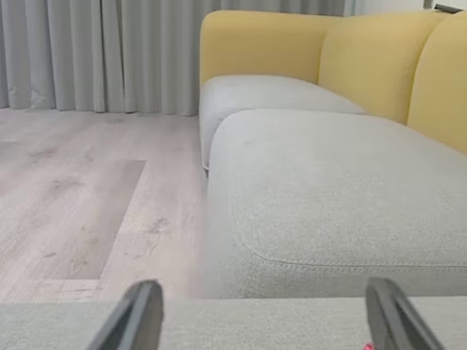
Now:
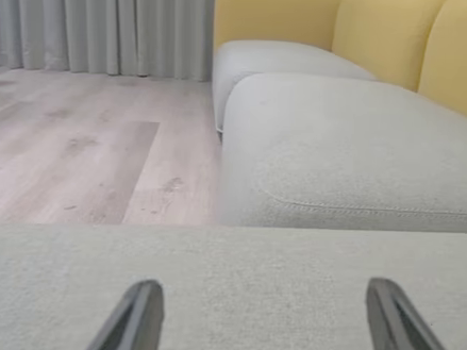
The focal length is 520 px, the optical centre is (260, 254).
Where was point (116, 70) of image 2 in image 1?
[103, 107]
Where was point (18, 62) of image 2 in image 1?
[4, 101]
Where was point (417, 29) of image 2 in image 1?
[404, 61]
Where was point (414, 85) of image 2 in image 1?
[403, 118]
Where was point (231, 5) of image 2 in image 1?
[216, 41]
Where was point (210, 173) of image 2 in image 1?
[197, 213]
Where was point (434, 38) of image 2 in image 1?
[422, 70]
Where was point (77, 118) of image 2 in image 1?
[61, 158]
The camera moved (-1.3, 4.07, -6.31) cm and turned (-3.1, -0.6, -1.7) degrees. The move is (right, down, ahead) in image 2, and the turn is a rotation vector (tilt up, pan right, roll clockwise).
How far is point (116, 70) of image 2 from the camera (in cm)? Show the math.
Same point in image 1: (103, 107)
Lens distortion: small
With the camera's turn undone = (103, 107) rotated by (3.1, 0.6, 1.7) degrees = (111, 72)
Shift in x = 111 - 116 = -5 px, too small to triangulate
Depth ≈ 348.9 cm
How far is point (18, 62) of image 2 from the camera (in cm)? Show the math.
Same point in image 1: (4, 101)
Lens distortion: small
With the camera's turn undone = (4, 101) rotated by (3.1, 0.6, 1.7) degrees = (11, 63)
Shift in x = 11 - 18 = -7 px, too small to triangulate
Depth ≈ 341.3 cm
